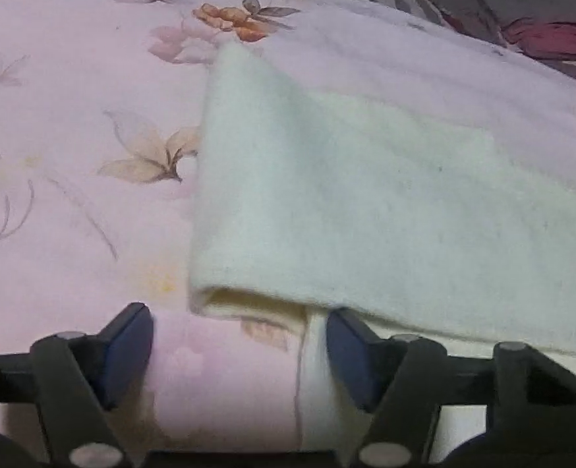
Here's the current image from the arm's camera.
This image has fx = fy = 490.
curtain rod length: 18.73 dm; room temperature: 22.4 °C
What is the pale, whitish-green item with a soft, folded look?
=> It is a piece of folded cloth.
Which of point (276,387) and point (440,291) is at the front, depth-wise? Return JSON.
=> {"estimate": "point (276,387)"}
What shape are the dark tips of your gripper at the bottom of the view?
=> Rounded at the ends
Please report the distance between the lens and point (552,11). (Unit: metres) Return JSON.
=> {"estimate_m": 1.188}
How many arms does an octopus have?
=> An octopus has eight arms.
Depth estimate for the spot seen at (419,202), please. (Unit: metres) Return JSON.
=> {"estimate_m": 0.238}
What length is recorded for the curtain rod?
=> The curtain rod's recorded length is 18.73 dm.
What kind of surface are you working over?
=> A pale pink floral fabric surface
